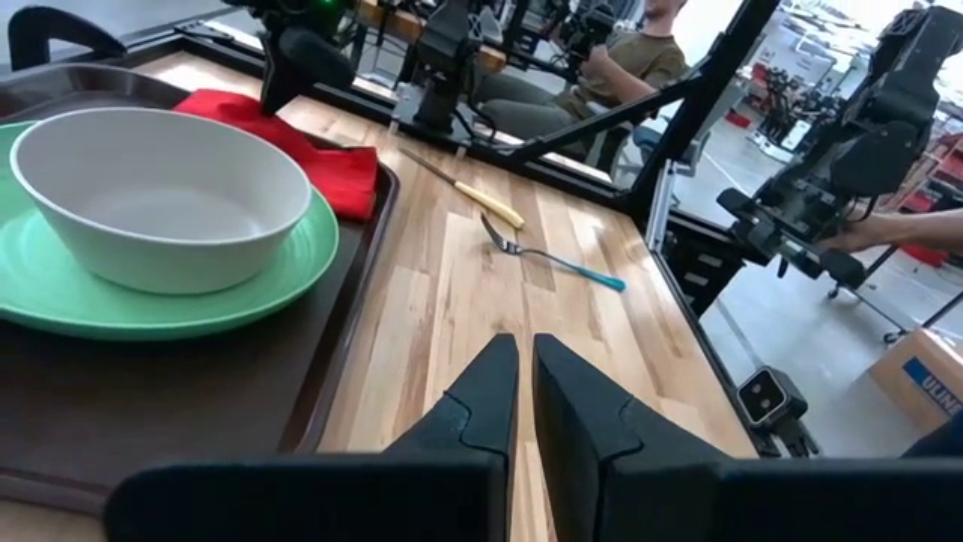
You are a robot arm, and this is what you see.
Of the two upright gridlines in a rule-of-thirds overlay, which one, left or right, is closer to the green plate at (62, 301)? Left
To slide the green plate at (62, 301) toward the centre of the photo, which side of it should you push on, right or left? Left
